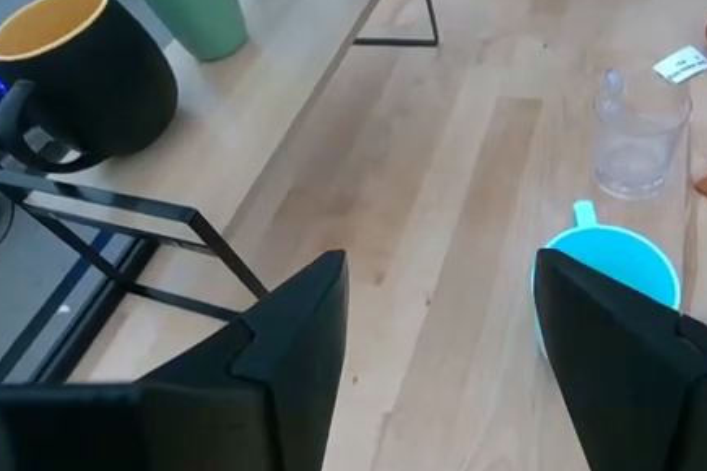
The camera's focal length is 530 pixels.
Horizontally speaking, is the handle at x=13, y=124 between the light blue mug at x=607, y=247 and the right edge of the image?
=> No.
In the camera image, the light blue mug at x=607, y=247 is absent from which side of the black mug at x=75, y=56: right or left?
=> Left.
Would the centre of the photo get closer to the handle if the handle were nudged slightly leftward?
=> No.
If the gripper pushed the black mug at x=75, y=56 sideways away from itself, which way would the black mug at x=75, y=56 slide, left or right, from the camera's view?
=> Left.
